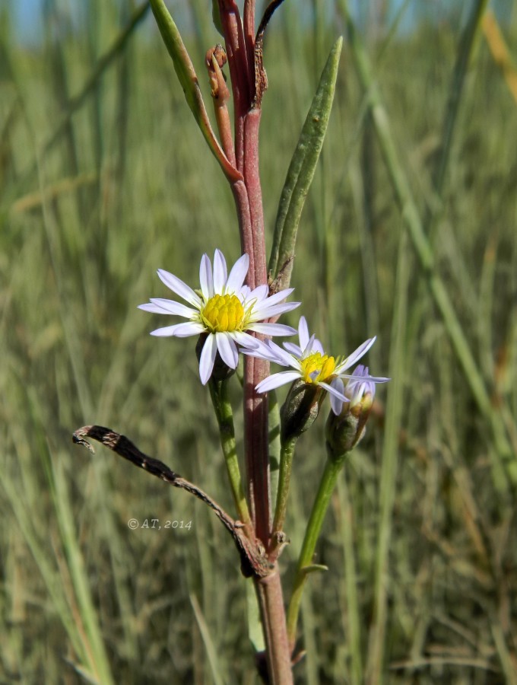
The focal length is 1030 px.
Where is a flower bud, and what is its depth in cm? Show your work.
Pixel: (350, 415)
Opposite edges: (334, 458), (367, 367)
Apparent size = sqrt((367 - 334)^2 + (458 - 367)^2) = 97 px
Real size ≈ 1.2 cm
Distance from the camera = focal length * real size / apparent size = 1030 * 1.2 / 97 = 12.7 cm
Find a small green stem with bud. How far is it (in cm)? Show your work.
Pixel: (312, 538)
Opposite edges: (290, 646), (334, 456)
Apparent size = sqrt((334 - 290)^2 + (646 - 456)^2) = 195 px
Real size ≈ 2.4 cm
Distance from the camera = focal length * real size / apparent size = 1030 * 2.4 / 195 = 12.7 cm
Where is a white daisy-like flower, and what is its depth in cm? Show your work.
Pixel: (220, 310)
Opposite edges: (140, 306), (296, 306)
Apparent size = 296 - 140 = 156 px
Real size ≈ 1.8 cm
Distance from the camera = focal length * real size / apparent size = 1030 * 1.8 / 156 = 11.9 cm
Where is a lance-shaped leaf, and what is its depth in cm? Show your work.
Pixel: (303, 173)
Opposite edges: (276, 289), (340, 38)
Apparent size = sqrt((340 - 276)^2 + (289 - 38)^2) = 259 px
Real size ≈ 3.1 cm
Distance from the camera = focal length * real size / apparent size = 1030 * 3.1 / 259 = 12.3 cm
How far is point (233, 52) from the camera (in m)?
0.116
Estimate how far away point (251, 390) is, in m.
0.120
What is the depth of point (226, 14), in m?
0.115
